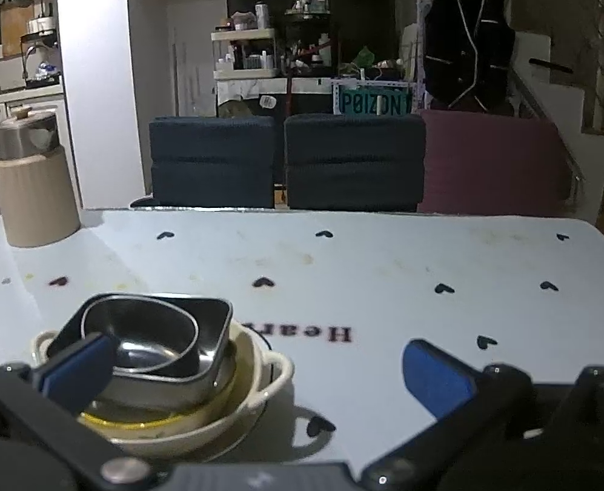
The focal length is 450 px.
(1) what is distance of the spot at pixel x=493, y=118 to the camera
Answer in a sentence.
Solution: The z-distance from the camera to the spot at pixel x=493, y=118 is 6.1 ft.
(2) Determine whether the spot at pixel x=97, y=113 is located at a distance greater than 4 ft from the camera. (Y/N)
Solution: Y
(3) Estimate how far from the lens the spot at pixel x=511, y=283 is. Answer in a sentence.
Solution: The spot at pixel x=511, y=283 lies at roughly 1.8 ft from the camera.
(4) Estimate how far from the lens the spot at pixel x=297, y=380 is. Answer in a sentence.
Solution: Relative to the camera, the spot at pixel x=297, y=380 sits at a depth of 1.4 ft.
